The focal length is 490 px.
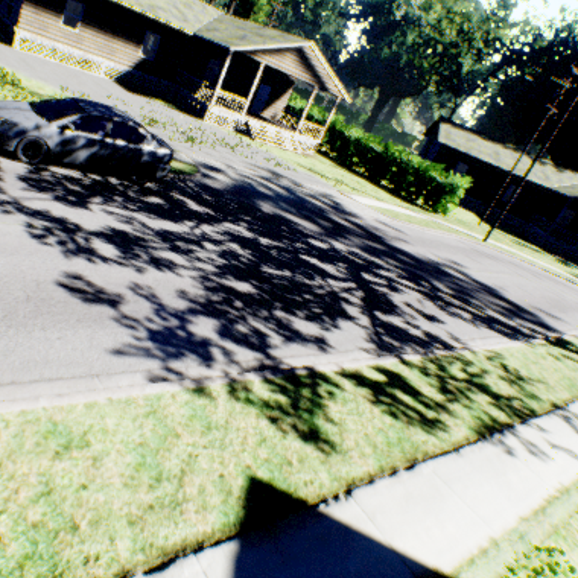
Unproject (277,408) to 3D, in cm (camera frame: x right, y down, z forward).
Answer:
(-20, 162, 691)

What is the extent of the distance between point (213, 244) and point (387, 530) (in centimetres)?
737

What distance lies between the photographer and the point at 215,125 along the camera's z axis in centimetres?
2919

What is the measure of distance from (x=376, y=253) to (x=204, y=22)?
23.6 metres

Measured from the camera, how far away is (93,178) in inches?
470

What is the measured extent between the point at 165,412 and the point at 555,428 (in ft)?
27.4

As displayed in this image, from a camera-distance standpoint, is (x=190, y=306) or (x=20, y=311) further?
(x=190, y=306)

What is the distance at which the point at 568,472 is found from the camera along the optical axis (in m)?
9.19

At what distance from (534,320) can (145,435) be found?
16.7 meters

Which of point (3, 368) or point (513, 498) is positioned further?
point (513, 498)

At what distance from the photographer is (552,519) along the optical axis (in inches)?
305

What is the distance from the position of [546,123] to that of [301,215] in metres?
48.5

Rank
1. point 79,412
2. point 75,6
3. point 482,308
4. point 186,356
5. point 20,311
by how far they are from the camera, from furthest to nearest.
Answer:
1. point 75,6
2. point 482,308
3. point 186,356
4. point 20,311
5. point 79,412

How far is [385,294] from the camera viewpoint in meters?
13.9

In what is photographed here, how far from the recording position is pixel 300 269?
12.6m

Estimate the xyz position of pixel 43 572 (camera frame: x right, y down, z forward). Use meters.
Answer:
(-1.90, 2.17, 3.72)

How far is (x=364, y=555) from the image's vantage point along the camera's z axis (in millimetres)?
5434

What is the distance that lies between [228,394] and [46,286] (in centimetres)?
321

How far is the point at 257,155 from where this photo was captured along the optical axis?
25.7m

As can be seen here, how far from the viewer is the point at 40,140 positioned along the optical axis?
1068 centimetres

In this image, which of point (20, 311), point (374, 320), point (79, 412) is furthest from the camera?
point (374, 320)

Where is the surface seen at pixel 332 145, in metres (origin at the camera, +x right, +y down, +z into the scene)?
(3.35, -11.80, 39.48)

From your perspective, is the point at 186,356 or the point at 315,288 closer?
the point at 186,356
